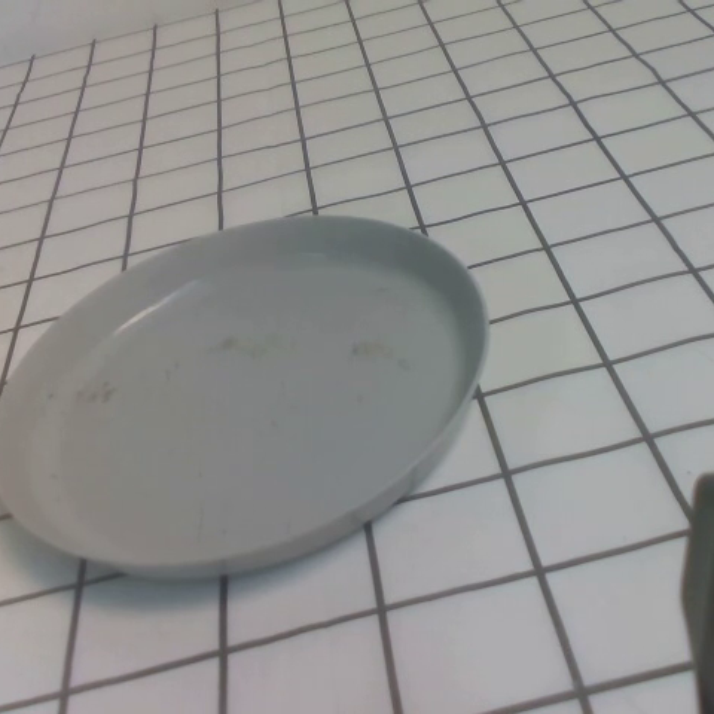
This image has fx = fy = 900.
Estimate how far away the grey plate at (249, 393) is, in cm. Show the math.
Real span ≈ 18.7 cm
Edges: (4, 502), (480, 298)
Apparent span = √((480 - 4)² + (502 - 298)²) = 518 px
Distance = focal length × real span / apparent span = 900 × 18.7 / 518 = 32.5 cm
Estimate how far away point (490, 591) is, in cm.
27.2
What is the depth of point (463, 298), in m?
0.36
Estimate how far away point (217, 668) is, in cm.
26.9
